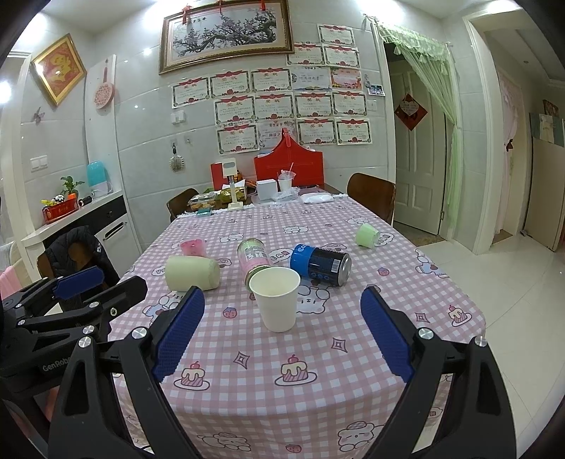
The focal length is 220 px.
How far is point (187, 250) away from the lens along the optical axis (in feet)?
1.620

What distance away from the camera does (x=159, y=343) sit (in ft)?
0.221

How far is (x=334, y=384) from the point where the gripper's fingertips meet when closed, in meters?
0.197

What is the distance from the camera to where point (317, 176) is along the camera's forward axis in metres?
1.310

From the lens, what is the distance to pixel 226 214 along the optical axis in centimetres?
91.9

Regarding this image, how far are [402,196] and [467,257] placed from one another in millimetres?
1089

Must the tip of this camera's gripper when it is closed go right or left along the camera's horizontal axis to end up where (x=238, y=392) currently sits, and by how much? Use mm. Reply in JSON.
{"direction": "left", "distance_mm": 57}

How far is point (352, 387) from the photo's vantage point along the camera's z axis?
8.37 inches

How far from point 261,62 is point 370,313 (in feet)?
5.271

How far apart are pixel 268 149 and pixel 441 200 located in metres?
1.874

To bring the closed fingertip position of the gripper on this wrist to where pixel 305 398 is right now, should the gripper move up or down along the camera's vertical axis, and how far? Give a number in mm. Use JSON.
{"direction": "down", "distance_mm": 171}

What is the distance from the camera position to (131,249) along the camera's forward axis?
143.0 centimetres

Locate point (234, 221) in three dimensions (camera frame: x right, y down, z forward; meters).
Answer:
(-0.184, -0.033, 0.831)

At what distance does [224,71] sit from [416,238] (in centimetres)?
235.9

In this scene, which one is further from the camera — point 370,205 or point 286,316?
point 370,205

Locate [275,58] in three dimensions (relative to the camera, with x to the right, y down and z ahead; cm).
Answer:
(-4.3, -117.8, 116.3)

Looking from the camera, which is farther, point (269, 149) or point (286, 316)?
point (269, 149)

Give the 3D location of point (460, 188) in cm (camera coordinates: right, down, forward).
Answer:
(181.6, -42.1, 163.8)

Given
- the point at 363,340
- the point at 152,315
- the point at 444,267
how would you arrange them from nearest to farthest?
the point at 363,340
the point at 152,315
the point at 444,267

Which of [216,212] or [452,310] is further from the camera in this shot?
[216,212]

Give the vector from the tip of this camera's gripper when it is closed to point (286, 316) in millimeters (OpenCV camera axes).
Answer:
(5, 92, 176)

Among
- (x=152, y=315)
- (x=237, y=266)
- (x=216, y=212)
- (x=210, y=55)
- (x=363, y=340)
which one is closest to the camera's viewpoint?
(x=363, y=340)

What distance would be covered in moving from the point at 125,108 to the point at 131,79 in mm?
237

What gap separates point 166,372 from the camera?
65 millimetres

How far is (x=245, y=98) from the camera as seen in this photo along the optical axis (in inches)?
49.71

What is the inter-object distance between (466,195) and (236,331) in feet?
7.813

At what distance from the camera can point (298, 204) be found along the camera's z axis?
96.5 cm
